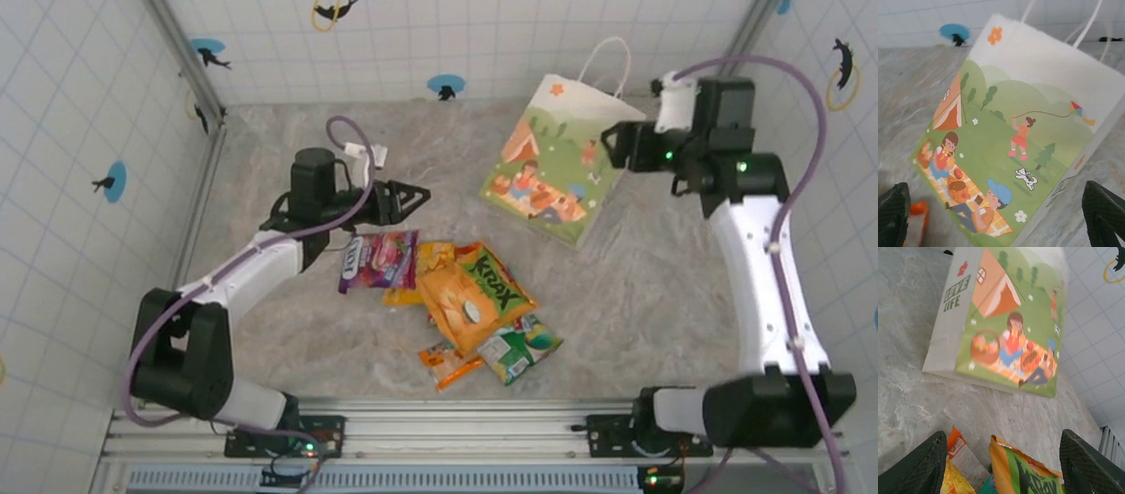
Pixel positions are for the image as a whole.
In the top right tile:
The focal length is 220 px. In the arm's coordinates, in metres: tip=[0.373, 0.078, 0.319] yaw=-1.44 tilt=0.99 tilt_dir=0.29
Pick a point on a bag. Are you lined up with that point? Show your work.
Bag: pixel (1018, 146)
Where the gripper would land, going straight down: (1034, 219)
Gap right in the image ≈ -0.009 m
Gap up in the image ≈ 0.073 m
Image right, in the arm's axes = (cos(yaw), sin(yaw)) = (cos(-1.44), sin(-1.44)) = (0.130, -0.991)
Image up, in the arm's axes = (-sin(yaw), cos(yaw)) = (0.991, 0.130)
Move = gap right * image right + gap up * image up = -0.009 * (0.130, -0.991) + 0.073 * (0.991, 0.130) = (0.071, 0.018) m
Target = tip + move = (0.373, 0.078) + (0.071, 0.018) = (0.444, 0.096) m
Length of the move = sqrt(0.071^2 + 0.018^2) = 0.073 m
Lined up (within 0.02 m)? 0.073 >= 0.02, so no
